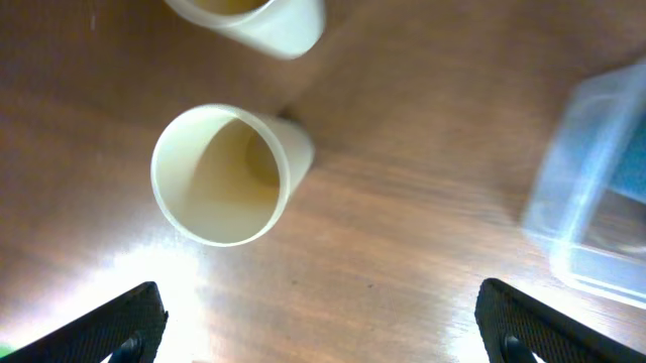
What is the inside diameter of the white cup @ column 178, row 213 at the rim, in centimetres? 8.5
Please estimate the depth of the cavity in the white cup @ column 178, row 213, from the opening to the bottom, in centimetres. 16.3
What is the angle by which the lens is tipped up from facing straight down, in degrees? 14
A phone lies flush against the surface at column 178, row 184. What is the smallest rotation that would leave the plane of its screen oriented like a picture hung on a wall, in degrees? 7
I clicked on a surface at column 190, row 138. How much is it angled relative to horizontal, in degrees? 86
